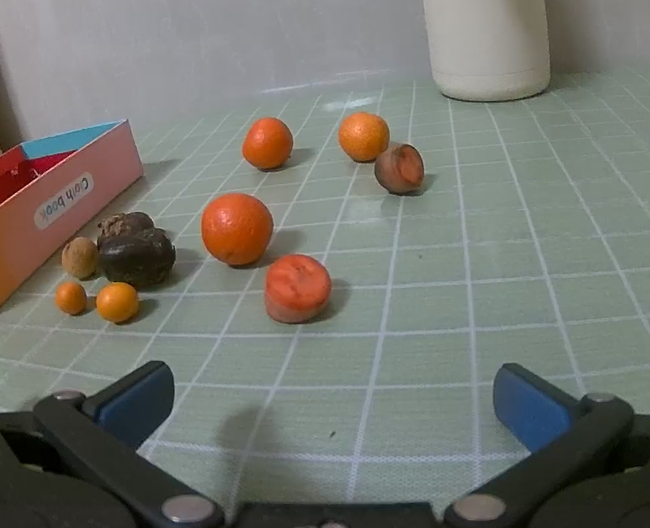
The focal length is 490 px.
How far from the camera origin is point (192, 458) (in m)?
0.154

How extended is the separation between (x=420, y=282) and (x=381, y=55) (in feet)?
1.420

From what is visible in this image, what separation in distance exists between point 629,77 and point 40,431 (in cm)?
61.3

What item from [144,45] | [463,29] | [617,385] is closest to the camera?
[617,385]

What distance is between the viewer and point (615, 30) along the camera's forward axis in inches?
18.37

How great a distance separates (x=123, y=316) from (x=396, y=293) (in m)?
0.135

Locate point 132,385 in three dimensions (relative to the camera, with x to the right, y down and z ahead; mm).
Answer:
(-44, 28, 105)

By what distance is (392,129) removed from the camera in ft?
1.376

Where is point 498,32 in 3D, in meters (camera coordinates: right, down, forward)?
(0.160, -0.213, 0.400)

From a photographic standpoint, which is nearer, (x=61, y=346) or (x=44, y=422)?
(x=44, y=422)

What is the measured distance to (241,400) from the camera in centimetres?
17.6

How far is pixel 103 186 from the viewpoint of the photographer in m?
0.388

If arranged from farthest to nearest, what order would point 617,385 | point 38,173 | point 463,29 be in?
point 38,173
point 463,29
point 617,385

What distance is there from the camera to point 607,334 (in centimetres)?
16.5

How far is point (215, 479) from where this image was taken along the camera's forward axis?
0.144m

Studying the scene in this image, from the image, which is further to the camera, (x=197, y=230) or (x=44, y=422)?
(x=197, y=230)

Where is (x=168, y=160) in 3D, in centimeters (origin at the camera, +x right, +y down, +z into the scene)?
(-15.9, -10.3, 47.4)

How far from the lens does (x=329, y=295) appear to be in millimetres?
226

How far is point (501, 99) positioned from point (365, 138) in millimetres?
183

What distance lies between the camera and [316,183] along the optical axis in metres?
0.347

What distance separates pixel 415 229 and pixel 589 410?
187 mm

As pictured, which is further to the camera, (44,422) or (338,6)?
(338,6)

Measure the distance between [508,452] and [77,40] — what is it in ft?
2.556
